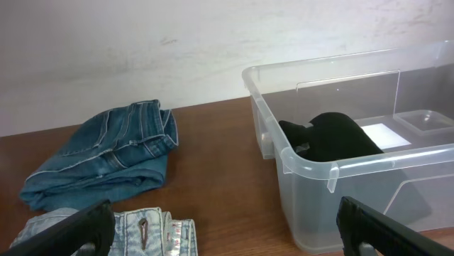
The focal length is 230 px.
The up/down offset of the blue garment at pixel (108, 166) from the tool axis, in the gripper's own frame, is 12.8 cm down.
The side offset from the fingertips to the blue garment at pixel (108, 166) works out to 17.8 cm left.
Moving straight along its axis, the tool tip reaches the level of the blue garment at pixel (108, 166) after 21.1 cm.
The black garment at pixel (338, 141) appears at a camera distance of 31.0 cm.
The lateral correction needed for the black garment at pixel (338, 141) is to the right.
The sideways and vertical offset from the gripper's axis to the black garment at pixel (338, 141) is 14.9 cm right and 8.0 cm down.
